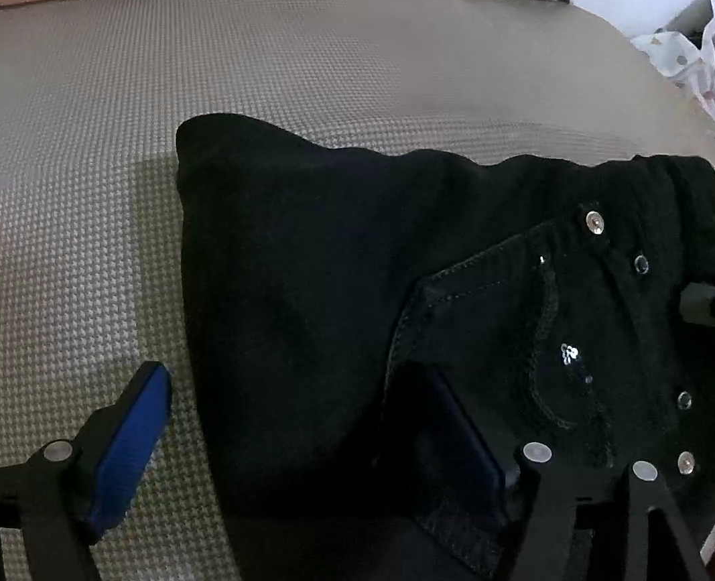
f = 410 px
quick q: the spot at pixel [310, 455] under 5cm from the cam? No
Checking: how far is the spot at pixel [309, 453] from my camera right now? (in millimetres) Approx. 100mm
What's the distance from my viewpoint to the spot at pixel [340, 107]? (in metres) Approx. 0.192m
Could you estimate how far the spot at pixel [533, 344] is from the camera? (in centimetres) Approx. 13.4cm
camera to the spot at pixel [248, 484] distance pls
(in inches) Approx. 3.7in
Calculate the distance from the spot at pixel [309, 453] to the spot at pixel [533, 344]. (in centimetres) Approx. 8.2cm
